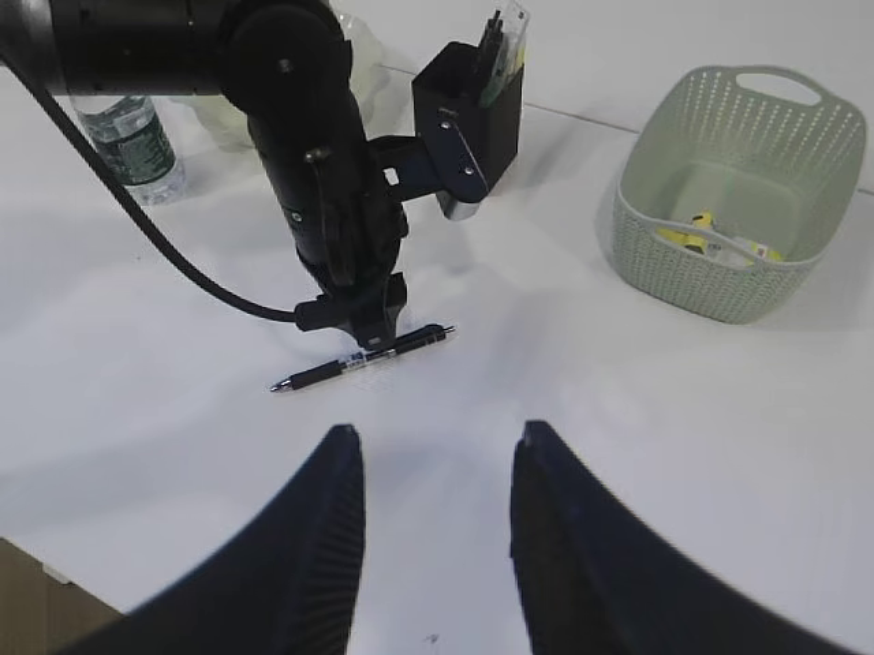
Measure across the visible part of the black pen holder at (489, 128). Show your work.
Real size ~ 10.8 cm
Edges: (426, 68), (518, 137)
Apparent size = sqrt((518 - 426)**2 + (137 - 68)**2) = 115 px
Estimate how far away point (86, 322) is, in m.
0.555
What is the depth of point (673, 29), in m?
0.775
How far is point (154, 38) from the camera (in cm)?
29.1
